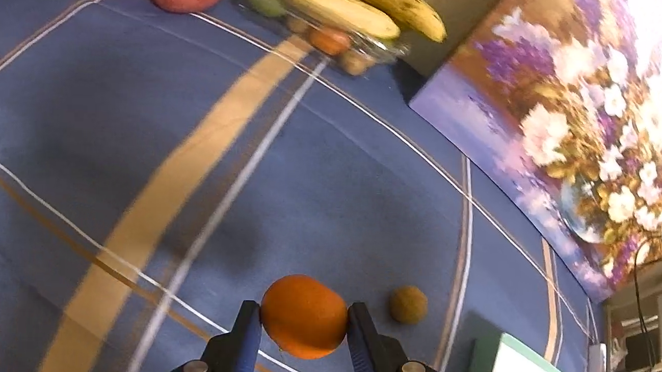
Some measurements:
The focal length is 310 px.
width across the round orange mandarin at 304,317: 3.4 centimeters.
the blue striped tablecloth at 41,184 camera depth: 13.6 centimeters.
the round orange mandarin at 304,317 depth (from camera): 10.4 centimeters.
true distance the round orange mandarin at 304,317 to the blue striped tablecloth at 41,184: 16.6 centimeters.
